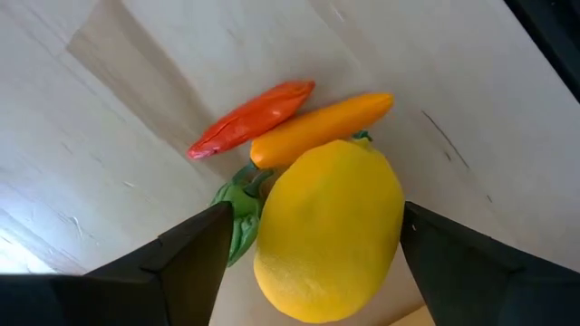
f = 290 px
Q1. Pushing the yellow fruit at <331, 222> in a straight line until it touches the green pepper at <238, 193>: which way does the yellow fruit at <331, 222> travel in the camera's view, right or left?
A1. left

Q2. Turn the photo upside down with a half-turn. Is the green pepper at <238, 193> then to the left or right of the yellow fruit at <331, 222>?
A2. right

